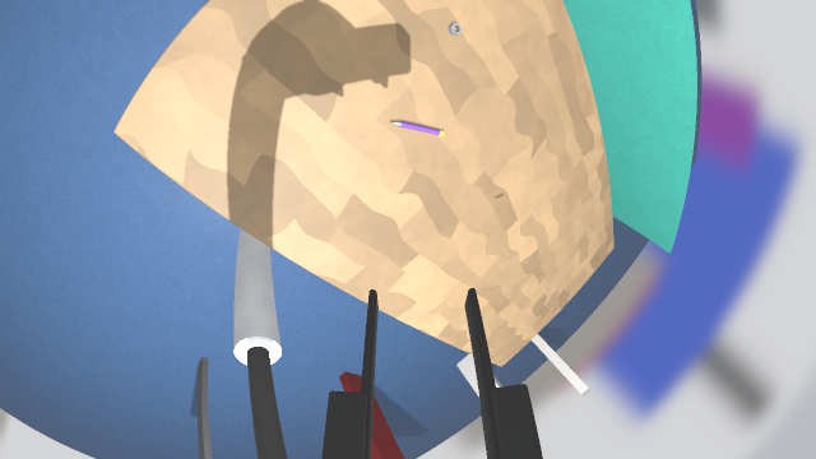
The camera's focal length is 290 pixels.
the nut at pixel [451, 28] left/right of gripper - right
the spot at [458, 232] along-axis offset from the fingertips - 318 millimeters
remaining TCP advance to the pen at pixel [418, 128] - 295 millimeters
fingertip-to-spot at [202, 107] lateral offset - 240 millimeters to the left
